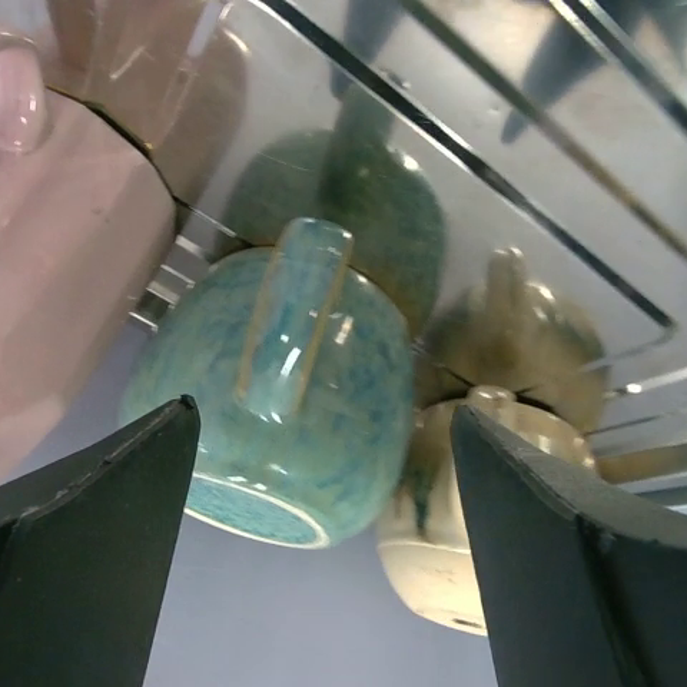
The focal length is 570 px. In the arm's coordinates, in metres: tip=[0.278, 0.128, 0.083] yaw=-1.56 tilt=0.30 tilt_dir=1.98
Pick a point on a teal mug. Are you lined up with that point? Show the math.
Teal mug: pixel (288, 347)
Where the gripper would land: (387, 228)
Gap right in the image ~ -0.013 m
Gap up in the image ~ 0.007 m, after correcting for the viewing angle (in raw pixels, the point is below the landing spot)
Image right, in the arm's axes = (cos(yaw), sin(yaw)) = (cos(-1.56), sin(-1.56)) = (0.011, -1.000)
Image up, in the arm's axes = (-sin(yaw), cos(yaw)) = (1.000, 0.011)
Move = gap right * image right + gap up * image up = -0.013 * (0.011, -1.000) + 0.007 * (1.000, 0.011) = (0.007, 0.013) m
Goal = tip + move = (0.278, 0.128) + (0.007, 0.013) = (0.285, 0.141) m
Distance to move = sqrt(0.007**2 + 0.013**2) = 0.015 m
Lined up (within 0.02 m)? 0.015 < 0.02, so yes
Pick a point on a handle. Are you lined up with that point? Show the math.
Handle: pixel (307, 271)
Where the gripper would land: (387, 228)
Gap right in the image ~ -0.013 m
Gap up in the image ~ 0.021 m, after correcting for the viewing angle (in raw pixels, the point is below the landing spot)
Image right, in the arm's axes = (cos(yaw), sin(yaw)) = (cos(-1.56), sin(-1.56)) = (0.011, -1.000)
Image up, in the arm's axes = (-sin(yaw), cos(yaw)) = (1.000, 0.011)
Move = gap right * image right + gap up * image up = -0.013 * (0.011, -1.000) + 0.021 * (1.000, 0.011) = (0.021, 0.013) m
Goal = tip + move = (0.278, 0.128) + (0.021, 0.013) = (0.299, 0.141) m
Distance to move = sqrt(0.021**2 + 0.013**2) = 0.025 m
Lined up (within 0.02 m)? 0.025 >= 0.02, so no
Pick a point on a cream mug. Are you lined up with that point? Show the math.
Cream mug: pixel (424, 547)
Where the gripper would land: (387, 228)
Gap right in the image ~ 0.040 m
Gap up in the image ~ -0.096 m
Image right, in the arm's axes = (cos(yaw), sin(yaw)) = (cos(-1.56), sin(-1.56)) = (0.011, -1.000)
Image up, in the arm's axes = (-sin(yaw), cos(yaw)) = (1.000, 0.011)
Move = gap right * image right + gap up * image up = 0.040 * (0.011, -1.000) + (-0.096) * (1.000, 0.011) = (-0.096, -0.041) m
Goal = tip + move = (0.278, 0.128) + (-0.096, -0.041) = (0.182, 0.087) m
Distance to move = sqrt((-0.096)**2 + (-0.041)**2) = 0.104 m
Lined up (within 0.02 m)? 0.104 >= 0.02, so no
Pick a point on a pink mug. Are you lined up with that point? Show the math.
Pink mug: pixel (30, 222)
Where the gripper would land: (387, 228)
Gap right in the image ~ -0.091 m
Gap up in the image ~ 0.024 m
Image right, in the arm's axes = (cos(yaw), sin(yaw)) = (cos(-1.56), sin(-1.56)) = (0.011, -1.000)
Image up, in the arm's axes = (-sin(yaw), cos(yaw)) = (1.000, 0.011)
Move = gap right * image right + gap up * image up = -0.091 * (0.011, -1.000) + 0.024 * (1.000, 0.011) = (0.023, 0.091) m
Goal = tip + move = (0.278, 0.128) + (0.023, 0.091) = (0.301, 0.219) m
Distance to move = sqrt(0.023**2 + 0.091**2) = 0.094 m
Lined up (within 0.02 m)? 0.094 >= 0.02, so no
